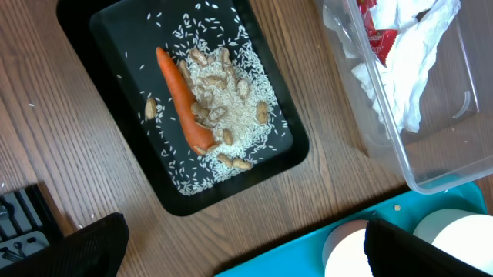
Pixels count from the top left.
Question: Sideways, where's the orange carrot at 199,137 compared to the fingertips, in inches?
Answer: 2 in to the left or so.

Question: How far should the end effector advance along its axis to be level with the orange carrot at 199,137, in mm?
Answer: 203 mm along the approach axis.

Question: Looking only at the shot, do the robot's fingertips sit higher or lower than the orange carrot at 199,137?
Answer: The robot's fingertips are lower in the shot.

